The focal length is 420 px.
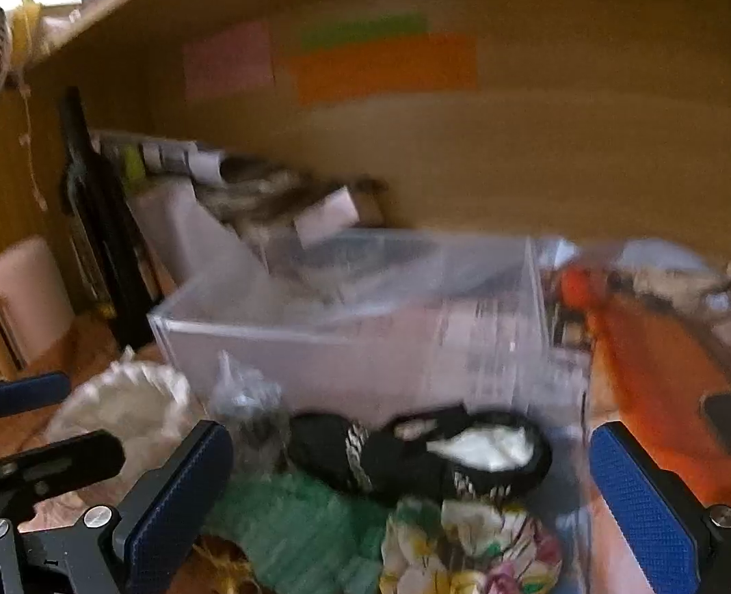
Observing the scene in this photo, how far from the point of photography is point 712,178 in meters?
0.311

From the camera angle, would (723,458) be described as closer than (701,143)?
Yes

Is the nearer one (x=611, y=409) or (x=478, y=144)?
(x=611, y=409)

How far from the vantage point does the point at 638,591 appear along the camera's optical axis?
4.92 inches

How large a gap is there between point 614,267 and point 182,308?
421 millimetres

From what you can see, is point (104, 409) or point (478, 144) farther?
point (478, 144)

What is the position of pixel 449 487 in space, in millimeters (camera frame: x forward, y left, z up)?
(160, -34, -79)

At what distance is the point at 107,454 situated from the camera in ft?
0.423

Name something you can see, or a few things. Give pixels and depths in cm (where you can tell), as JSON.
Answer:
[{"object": "floral scrunchie", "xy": [469, 568], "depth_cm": 14.9}, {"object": "pink cup", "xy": [26, 301]}, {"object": "clear plastic box", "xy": [354, 322]}]

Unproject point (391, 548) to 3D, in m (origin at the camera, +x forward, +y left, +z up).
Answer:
(0.159, -0.009, -0.108)

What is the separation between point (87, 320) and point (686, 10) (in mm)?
712

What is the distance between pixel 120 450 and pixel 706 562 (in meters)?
0.178

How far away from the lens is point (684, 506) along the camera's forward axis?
58 millimetres

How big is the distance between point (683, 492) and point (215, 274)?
337 millimetres

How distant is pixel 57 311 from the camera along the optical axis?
0.372 metres

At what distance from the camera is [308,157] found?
1.597 feet

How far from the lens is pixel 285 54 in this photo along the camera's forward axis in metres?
0.433

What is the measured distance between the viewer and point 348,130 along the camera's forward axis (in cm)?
45.3
